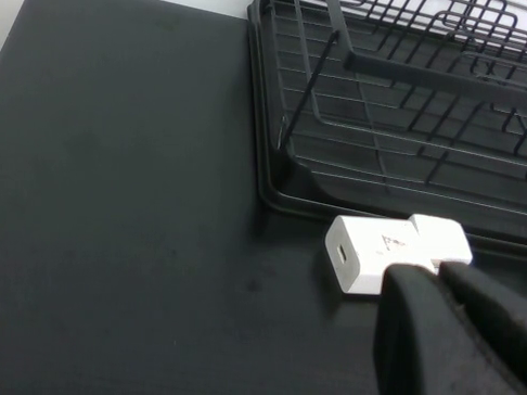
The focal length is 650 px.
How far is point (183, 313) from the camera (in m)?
0.396
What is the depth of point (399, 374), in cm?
10.0
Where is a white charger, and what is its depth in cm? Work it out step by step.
Position in the image: (375, 251)
Endpoints: (328, 256), (471, 252)
Size in pixels = √((471 - 328)² + (256 - 252)²) = 143 px
Physical size ≈ 9.7 cm
Distance from the camera = focal length × physical size / size in pixels = 650 × 9.7 / 143 = 44.1 cm
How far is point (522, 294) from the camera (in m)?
0.470
